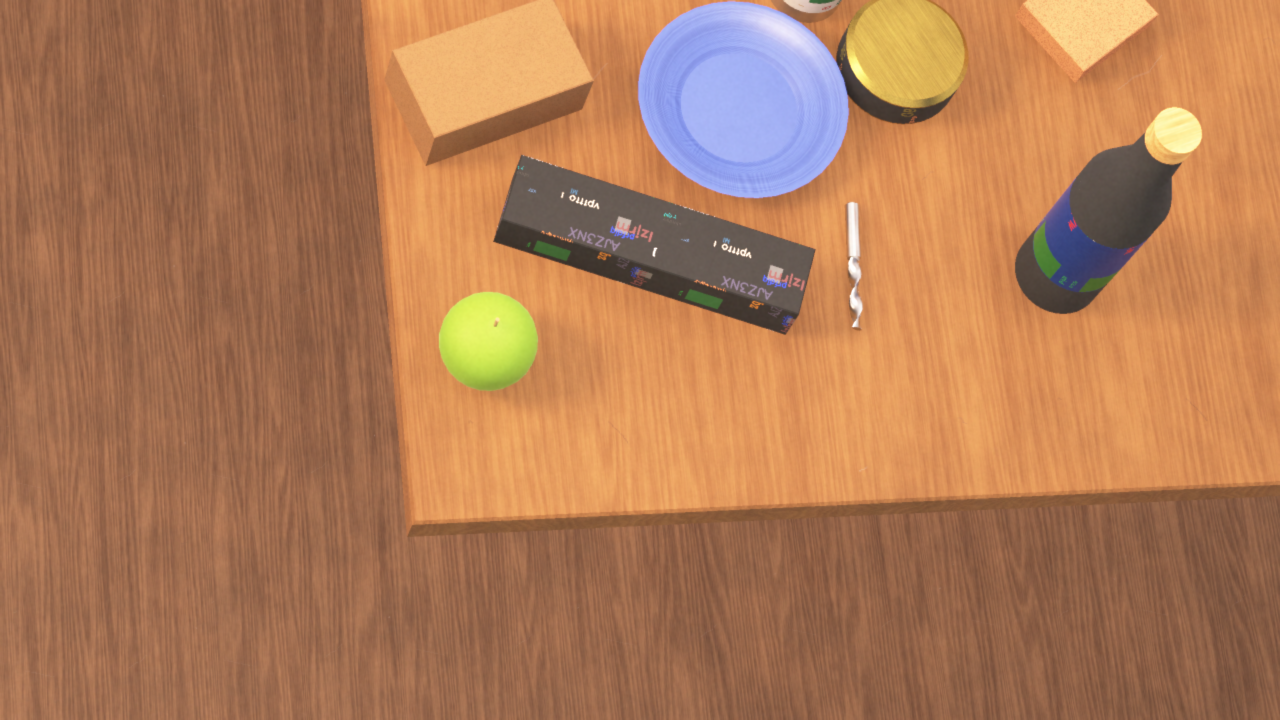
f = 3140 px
How far does the camera sit from the plate at (743,99)? Tell me briefly.
Measured from the camera, the plate at (743,99) is 6.9ft away.
Not the pixel distance, the real one: how far is the bottle at (1105,216) from the plate at (743,99)? Tell me briefly.
Straight-line distance, the bottle at (1105,216) to the plate at (743,99): 0.9ft.
Can you tell how far the spot at pixel (1169,606) is from the camera? Tell me briefly.
The distance from the camera to the spot at pixel (1169,606) is 9.9ft.
